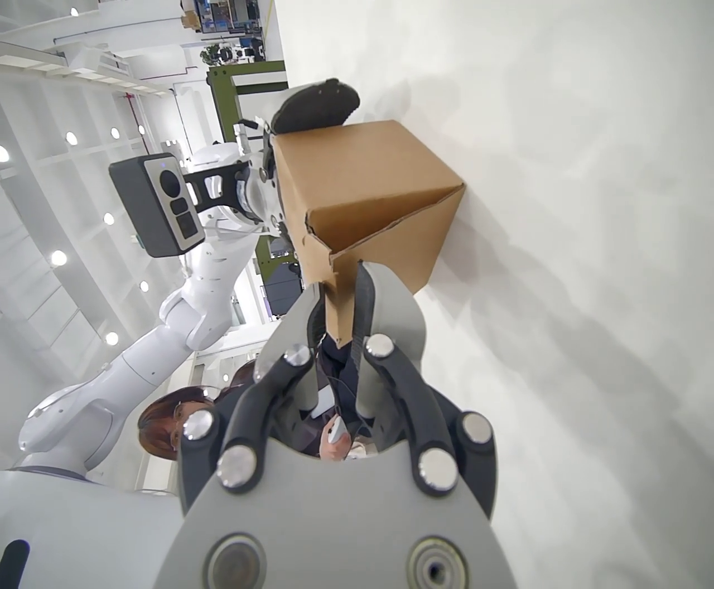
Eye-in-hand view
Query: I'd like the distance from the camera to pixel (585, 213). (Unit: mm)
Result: 77
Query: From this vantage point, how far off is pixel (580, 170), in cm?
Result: 7.5
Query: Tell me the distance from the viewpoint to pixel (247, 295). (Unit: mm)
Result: 6007
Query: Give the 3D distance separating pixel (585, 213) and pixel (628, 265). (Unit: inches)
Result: 0.8
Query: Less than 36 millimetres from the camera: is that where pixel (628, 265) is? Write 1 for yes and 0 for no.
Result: 0
